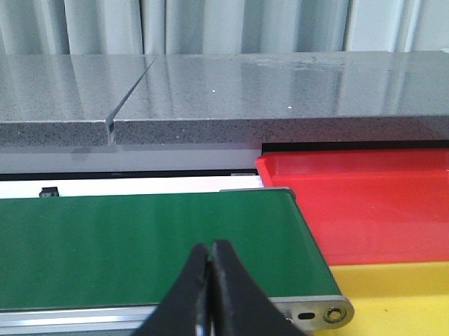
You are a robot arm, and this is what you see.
My fingers need to get to the yellow tray @ (396,309). Left or right, up or down, forward or back, by how much each? (in cm) Positive means right and up and forward.
[+16.3, -15.9, +16.7]
depth of the green belt @ (120,242)
(in cm)
31.2
To center the gripper on the red tray @ (367,202), go left or right?
right
So is the green belt @ (120,242) left of the fingers, or right of them?
left
How much approach distance remains between the fingertips and the red tray @ (367,202)? (in cm)
34.9
